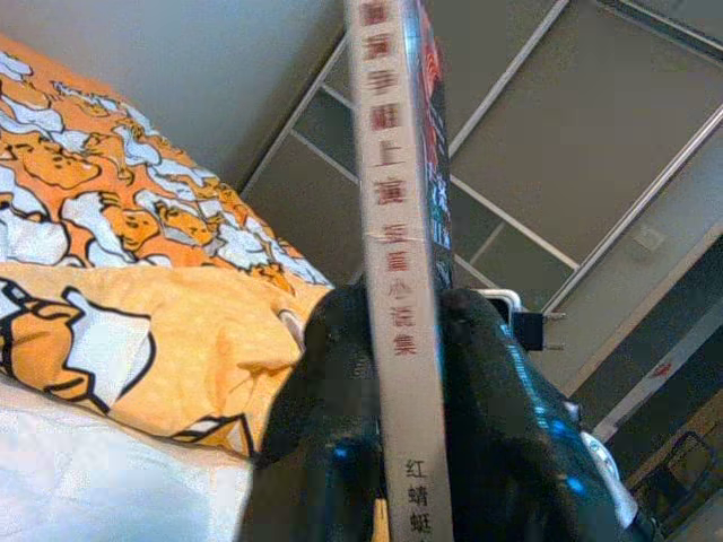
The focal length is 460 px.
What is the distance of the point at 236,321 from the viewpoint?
0.543m

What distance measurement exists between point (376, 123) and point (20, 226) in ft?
1.950

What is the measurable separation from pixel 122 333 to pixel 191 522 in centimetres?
18.7

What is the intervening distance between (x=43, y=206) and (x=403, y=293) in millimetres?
668

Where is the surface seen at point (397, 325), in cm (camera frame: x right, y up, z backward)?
(0.4, -0.8, -6.7)

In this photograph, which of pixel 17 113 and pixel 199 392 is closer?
pixel 199 392

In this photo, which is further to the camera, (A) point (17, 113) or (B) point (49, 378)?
(A) point (17, 113)

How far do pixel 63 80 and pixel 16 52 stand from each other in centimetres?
9.3

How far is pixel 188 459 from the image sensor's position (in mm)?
413

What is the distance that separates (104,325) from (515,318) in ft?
1.236

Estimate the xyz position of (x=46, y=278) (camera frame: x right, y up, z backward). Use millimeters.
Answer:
(-291, -6, -415)

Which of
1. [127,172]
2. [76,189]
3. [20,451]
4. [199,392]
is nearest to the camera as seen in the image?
[20,451]

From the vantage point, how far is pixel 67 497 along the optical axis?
12.64 inches

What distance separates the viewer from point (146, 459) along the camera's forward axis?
385 millimetres

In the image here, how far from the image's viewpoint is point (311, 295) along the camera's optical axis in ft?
2.883

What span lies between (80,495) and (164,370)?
13.6cm

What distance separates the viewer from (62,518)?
0.309 meters

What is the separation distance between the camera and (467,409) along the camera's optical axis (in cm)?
6.3

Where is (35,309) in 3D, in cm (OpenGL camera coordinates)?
(-27.2, -3.2, -37.5)

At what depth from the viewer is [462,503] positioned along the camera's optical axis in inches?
2.46

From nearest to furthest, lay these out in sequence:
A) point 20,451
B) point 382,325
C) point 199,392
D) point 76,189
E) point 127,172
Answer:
point 382,325, point 20,451, point 199,392, point 76,189, point 127,172

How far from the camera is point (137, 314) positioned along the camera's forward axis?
1.567ft

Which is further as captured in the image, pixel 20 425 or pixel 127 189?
pixel 127 189
